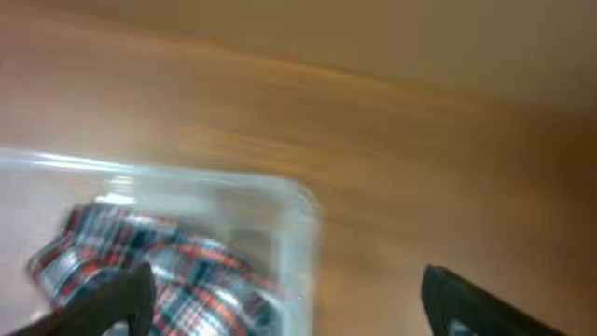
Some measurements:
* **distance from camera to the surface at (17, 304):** 30.6 cm
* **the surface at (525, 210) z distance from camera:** 39.5 cm
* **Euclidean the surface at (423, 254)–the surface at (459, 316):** 31.3 cm
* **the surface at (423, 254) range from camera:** 36.1 cm
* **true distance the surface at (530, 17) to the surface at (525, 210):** 23.6 cm
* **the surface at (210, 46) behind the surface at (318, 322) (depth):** 12.9 cm
